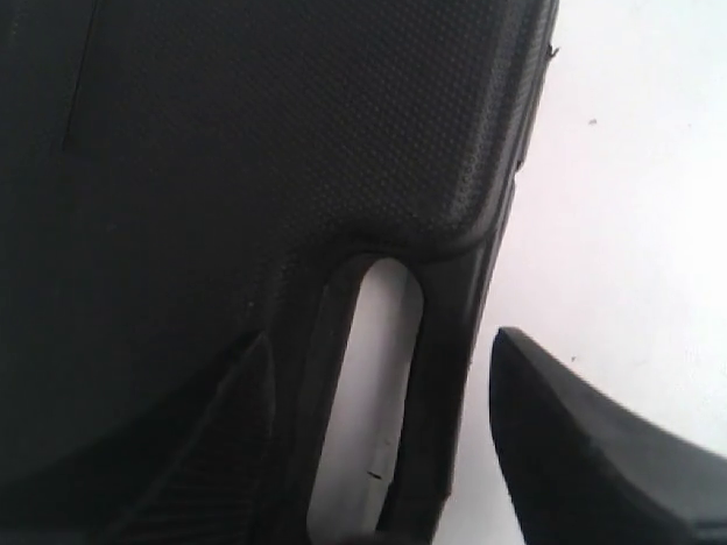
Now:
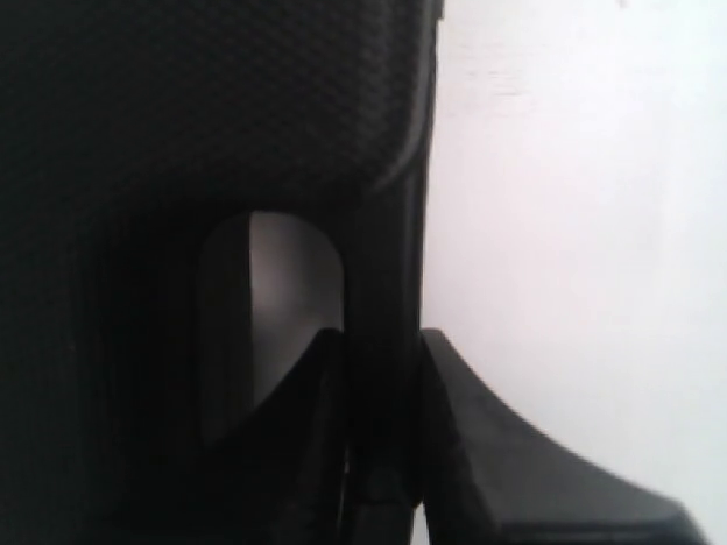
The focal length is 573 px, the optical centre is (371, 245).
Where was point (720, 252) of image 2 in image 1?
out of view
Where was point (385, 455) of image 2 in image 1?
on the gripper
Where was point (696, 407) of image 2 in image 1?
out of view
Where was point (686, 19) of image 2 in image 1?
out of view
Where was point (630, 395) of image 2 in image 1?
out of view
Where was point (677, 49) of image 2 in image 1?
out of view
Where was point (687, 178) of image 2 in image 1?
out of view
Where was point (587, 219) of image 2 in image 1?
out of view
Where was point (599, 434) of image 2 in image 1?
out of view
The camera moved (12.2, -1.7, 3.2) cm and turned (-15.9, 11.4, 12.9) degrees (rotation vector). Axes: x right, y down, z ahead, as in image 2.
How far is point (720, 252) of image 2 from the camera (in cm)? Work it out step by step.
Match in image 1: out of view, so can't triangulate
Estimated depth ~ 14.0 cm
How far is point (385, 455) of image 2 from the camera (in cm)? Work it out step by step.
Match in image 1: it moves with the camera, so can't triangulate
Estimated depth ~ 9.6 cm
